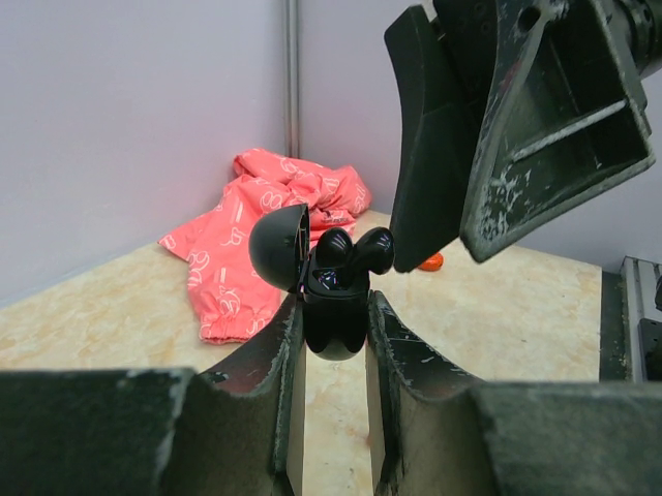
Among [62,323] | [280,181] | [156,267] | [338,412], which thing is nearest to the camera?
[338,412]

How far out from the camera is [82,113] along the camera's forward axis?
0.57 metres

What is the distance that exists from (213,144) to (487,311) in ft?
1.93

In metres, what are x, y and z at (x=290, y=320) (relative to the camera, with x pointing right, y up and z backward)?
(-0.013, -0.020, -0.112)

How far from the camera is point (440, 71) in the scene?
17.9 cm

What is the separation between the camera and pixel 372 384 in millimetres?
111

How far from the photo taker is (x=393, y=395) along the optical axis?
74mm

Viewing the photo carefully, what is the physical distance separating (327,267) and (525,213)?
0.215 ft

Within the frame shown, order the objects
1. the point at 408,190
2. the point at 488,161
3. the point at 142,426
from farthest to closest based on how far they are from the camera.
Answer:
the point at 408,190, the point at 488,161, the point at 142,426

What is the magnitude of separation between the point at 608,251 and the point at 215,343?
0.69 m

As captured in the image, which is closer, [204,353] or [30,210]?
[204,353]

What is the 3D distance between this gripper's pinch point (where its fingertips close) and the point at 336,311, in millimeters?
31

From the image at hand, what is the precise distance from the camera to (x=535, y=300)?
59.4 cm

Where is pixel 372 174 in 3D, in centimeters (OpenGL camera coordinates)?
(8.2, 16.7, -90.9)

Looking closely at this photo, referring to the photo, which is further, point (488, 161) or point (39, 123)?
point (39, 123)

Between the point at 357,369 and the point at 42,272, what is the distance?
0.48 meters

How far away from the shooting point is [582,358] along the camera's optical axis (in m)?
0.48

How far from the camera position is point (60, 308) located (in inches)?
21.42

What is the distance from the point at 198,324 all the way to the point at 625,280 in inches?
26.09

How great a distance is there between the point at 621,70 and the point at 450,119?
0.206 ft

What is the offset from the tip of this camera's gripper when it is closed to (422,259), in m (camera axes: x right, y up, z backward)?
(0.033, 0.015, -0.010)

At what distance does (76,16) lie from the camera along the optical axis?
53.5 cm

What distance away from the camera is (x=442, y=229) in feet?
0.54

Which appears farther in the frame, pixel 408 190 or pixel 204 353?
pixel 204 353

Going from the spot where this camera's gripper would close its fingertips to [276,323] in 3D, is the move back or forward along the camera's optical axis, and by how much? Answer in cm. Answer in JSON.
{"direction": "back", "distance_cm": 3.9}

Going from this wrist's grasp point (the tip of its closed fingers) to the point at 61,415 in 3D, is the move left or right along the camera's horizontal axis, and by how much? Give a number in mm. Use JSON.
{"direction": "left", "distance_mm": 23}

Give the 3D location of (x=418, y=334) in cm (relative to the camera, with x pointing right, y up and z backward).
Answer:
(10.5, -11.0, -51.8)
